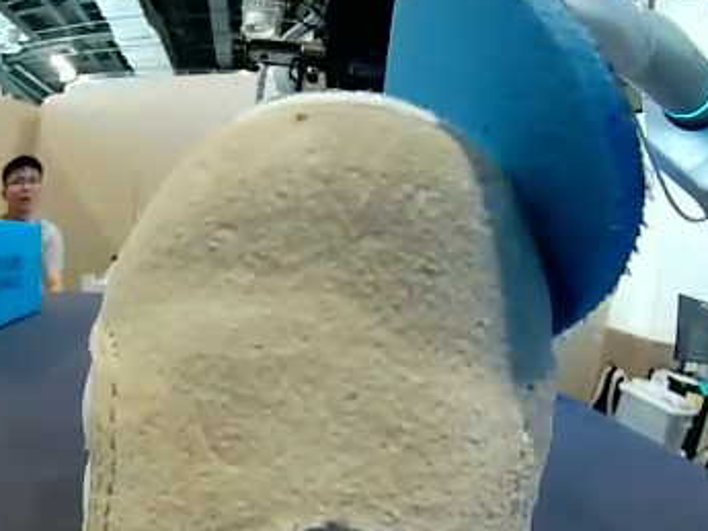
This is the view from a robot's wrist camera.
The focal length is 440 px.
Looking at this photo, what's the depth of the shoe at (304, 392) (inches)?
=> Depth: 1.8 inches.
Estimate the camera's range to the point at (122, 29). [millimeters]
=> About 3820 millimeters from the camera.
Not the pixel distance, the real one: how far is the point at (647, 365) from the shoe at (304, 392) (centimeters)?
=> 299.3 centimeters or so.
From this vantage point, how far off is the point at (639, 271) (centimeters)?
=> 271.6 centimeters, roughly.
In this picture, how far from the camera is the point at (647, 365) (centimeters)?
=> Roughly 228.7 centimeters.
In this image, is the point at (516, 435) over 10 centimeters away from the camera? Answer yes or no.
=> no
